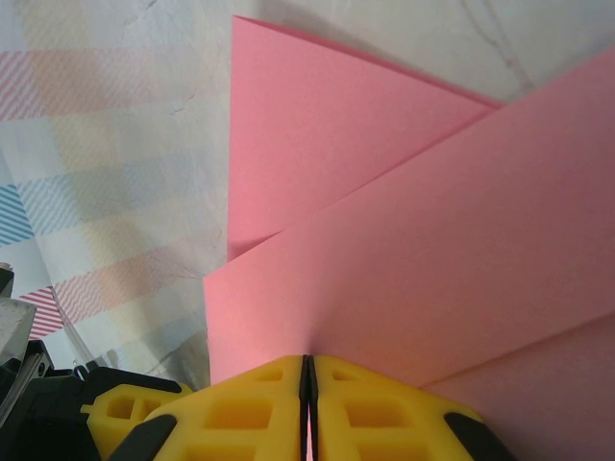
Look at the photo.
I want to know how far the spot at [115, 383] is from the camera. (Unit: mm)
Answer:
Maybe 162 millimetres.
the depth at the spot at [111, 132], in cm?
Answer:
15.3 centimetres, roughly.
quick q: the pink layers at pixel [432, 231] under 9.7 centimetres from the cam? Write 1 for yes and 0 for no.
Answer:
1
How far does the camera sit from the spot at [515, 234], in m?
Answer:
That's 0.049 metres.
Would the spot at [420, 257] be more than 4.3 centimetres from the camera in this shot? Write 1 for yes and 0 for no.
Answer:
1
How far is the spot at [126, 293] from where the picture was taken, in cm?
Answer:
It's 22.2 centimetres away.
